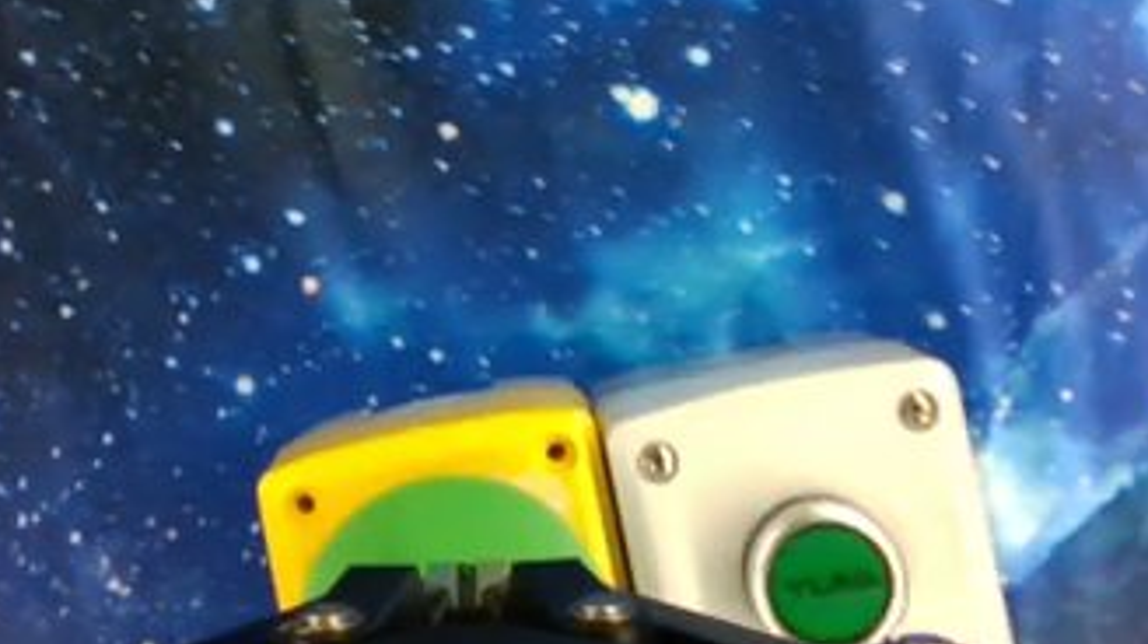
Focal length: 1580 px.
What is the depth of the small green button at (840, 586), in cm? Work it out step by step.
Real size: about 2.3 cm
Edges: (768, 586), (894, 586)
Size in pixels = 894 - 768 = 126 px
Depth = focal length * real size / size in pixels = 1580 * 2.3 / 126 = 28.8 cm
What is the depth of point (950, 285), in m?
0.381
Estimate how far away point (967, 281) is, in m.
0.381
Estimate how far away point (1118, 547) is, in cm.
38.1
